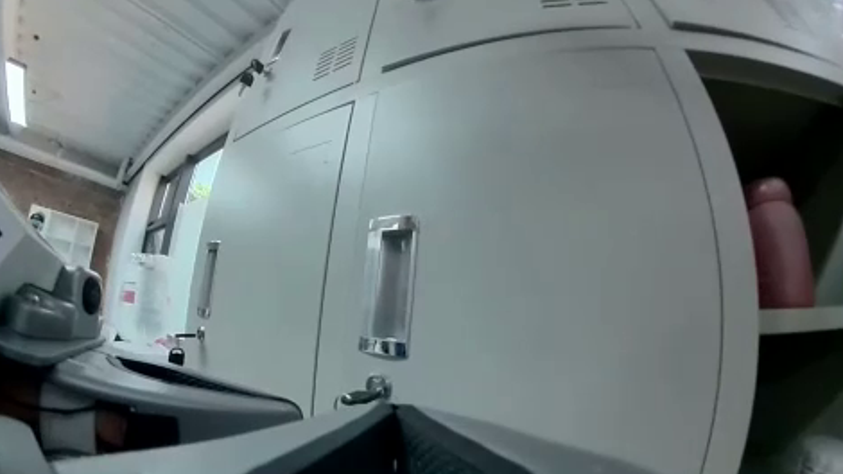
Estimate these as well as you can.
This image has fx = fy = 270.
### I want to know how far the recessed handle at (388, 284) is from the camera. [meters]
0.204 meters.

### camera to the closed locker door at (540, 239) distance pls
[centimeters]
16.2 centimeters.

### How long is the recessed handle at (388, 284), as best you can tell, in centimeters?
10.8 centimeters.

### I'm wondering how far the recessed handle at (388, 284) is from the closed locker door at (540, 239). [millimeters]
112 millimeters.

